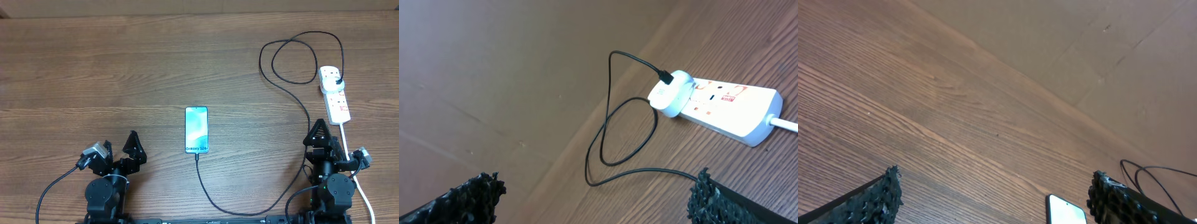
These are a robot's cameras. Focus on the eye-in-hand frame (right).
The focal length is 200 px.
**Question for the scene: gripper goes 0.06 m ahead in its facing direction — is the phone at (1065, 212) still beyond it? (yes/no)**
Yes.

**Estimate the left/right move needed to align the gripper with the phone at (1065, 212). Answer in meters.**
0.106 m right.

